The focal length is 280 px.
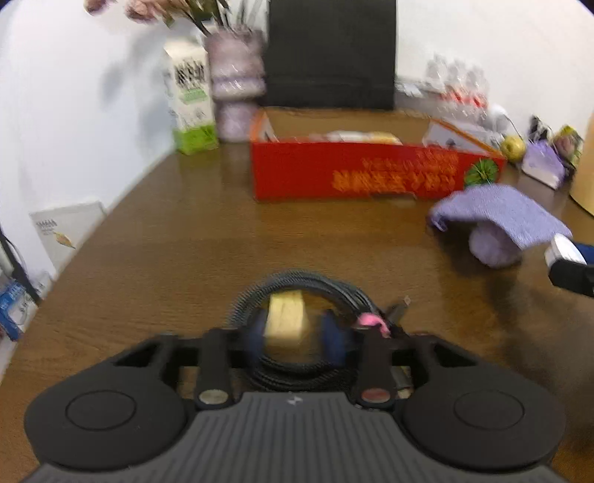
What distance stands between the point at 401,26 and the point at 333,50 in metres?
0.24

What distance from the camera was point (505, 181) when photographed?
1.317 feet

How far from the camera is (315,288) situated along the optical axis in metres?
0.18

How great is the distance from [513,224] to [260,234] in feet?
0.72

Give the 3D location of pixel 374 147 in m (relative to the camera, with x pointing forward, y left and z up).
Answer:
(0.274, -0.084, 0.107)

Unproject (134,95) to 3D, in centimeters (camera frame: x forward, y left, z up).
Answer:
(55.3, 42.1, 39.6)

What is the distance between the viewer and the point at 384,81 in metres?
0.47

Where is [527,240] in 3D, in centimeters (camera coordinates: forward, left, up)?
(14.4, -16.2, 0.5)

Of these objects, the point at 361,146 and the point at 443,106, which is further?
the point at 443,106

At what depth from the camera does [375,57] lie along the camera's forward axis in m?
0.44

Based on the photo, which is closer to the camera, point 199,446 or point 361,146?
point 199,446

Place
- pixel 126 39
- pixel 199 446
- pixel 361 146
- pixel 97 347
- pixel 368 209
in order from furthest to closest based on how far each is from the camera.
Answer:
pixel 126 39, pixel 368 209, pixel 361 146, pixel 97 347, pixel 199 446

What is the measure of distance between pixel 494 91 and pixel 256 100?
667mm

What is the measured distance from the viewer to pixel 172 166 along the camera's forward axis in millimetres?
445

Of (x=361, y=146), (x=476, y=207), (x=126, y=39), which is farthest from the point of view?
(x=126, y=39)

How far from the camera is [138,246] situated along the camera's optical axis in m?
0.25

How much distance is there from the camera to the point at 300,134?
482mm

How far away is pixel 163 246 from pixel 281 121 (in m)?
0.33

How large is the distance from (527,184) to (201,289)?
60.2cm

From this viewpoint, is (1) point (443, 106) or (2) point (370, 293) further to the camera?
(1) point (443, 106)

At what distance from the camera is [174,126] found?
48.1cm

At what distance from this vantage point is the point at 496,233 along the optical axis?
19.2 centimetres

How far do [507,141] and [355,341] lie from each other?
0.70 m
